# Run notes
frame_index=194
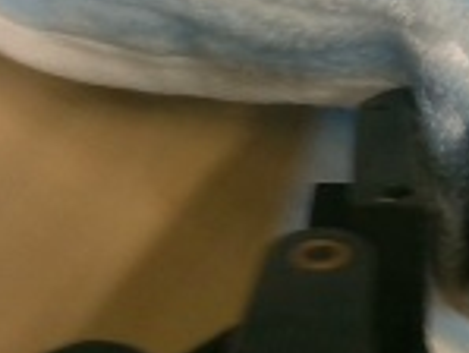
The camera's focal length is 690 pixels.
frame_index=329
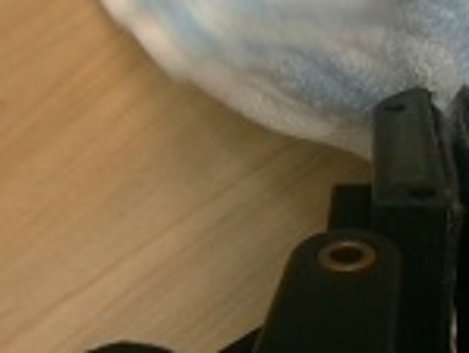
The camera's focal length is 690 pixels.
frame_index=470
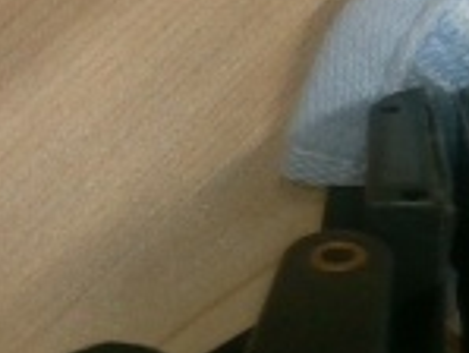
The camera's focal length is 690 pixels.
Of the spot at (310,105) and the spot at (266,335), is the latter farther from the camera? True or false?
False
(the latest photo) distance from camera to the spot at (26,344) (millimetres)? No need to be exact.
121
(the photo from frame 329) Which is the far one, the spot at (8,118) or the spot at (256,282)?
spot at (8,118)
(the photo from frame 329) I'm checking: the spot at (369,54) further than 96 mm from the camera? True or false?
True
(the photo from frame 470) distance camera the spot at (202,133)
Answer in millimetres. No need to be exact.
116
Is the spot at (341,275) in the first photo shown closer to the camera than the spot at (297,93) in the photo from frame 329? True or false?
True
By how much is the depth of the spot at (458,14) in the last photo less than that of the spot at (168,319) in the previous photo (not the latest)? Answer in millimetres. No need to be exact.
100
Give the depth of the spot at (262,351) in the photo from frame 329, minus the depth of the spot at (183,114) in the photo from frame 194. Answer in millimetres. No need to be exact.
-65
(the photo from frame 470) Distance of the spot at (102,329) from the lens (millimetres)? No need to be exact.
118
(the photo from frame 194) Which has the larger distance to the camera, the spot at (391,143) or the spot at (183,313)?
spot at (183,313)
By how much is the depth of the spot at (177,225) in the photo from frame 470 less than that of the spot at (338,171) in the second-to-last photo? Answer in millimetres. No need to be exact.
77
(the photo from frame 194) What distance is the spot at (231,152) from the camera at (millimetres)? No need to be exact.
126
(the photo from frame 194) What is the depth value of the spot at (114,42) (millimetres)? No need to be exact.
119
